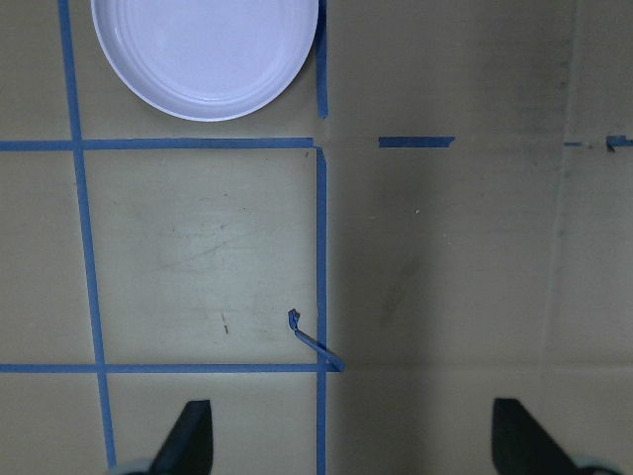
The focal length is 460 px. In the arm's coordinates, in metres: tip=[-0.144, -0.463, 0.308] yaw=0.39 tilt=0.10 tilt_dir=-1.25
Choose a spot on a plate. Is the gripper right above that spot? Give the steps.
Plate: pixel (203, 59)
Going straight down, the gripper lands at: (333, 233)
Gap right in the image ≈ -0.120 m
Gap up in the image ≈ 0.167 m
Image right, in the arm's axes = (cos(yaw), sin(yaw)) = (cos(0.39), sin(0.39)) = (0.925, 0.380)
Image up, in the arm's axes = (-sin(yaw), cos(yaw)) = (-0.380, 0.925)
Move = gap right * image right + gap up * image up = -0.120 * (0.925, 0.380) + 0.167 * (-0.380, 0.925) = (-0.174, 0.109) m
Target = tip + move = (-0.144, -0.463) + (-0.174, 0.109) = (-0.318, -0.354) m
Distance to move = sqrt((-0.174)^2 + 0.109^2) = 0.205 m
Lined up (within 0.02 m)? 0.205 >= 0.02, so no
